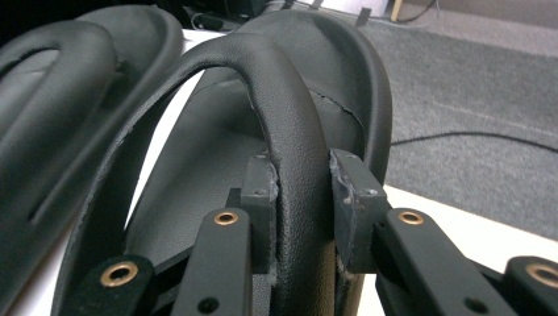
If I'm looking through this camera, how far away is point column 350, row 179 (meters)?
Around 0.079 metres

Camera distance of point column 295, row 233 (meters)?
Around 0.083 metres

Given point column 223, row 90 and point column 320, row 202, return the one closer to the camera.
Point column 320, row 202

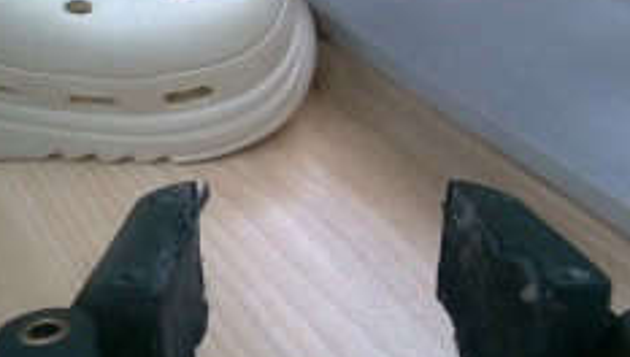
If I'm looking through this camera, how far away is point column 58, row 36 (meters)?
Around 0.193 metres

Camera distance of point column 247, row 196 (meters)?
Around 0.224 metres

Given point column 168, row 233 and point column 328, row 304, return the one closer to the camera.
Point column 168, row 233

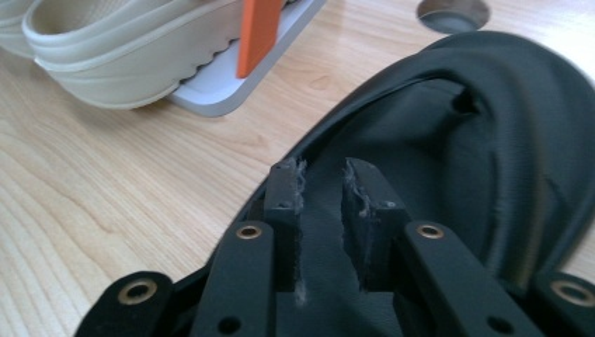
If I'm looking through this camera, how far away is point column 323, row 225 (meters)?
Around 0.152 metres

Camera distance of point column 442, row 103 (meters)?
Around 0.174 metres

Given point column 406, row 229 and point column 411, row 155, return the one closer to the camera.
Point column 406, row 229

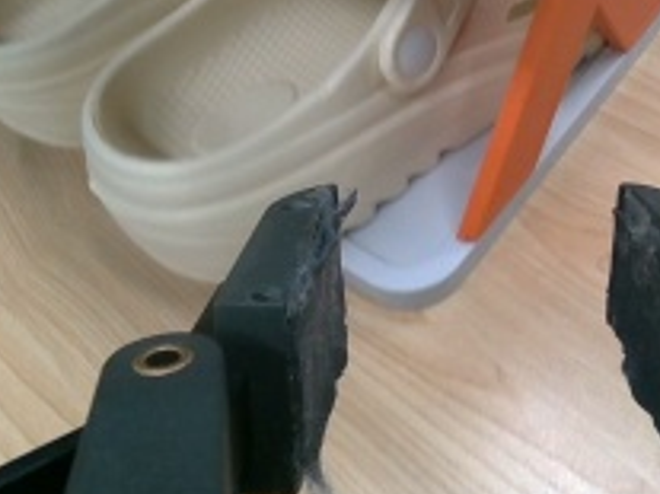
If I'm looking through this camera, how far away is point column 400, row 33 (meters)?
Around 0.197 metres

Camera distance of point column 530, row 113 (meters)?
Around 0.207 metres

